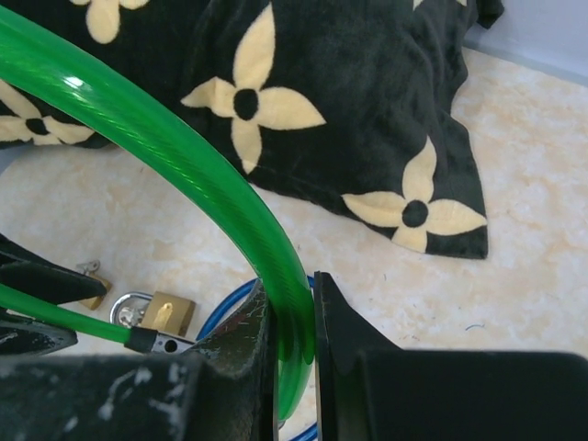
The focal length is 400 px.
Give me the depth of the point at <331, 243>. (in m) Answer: Estimated at 0.468 m.
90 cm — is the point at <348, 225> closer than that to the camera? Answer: Yes
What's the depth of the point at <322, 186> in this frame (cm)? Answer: It's 44.9 cm away.
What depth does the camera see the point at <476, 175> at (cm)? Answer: Roughly 45.3 cm.
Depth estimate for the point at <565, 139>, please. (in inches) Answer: The depth is 18.0 in.
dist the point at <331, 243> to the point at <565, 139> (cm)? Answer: The distance is about 30.7 cm.
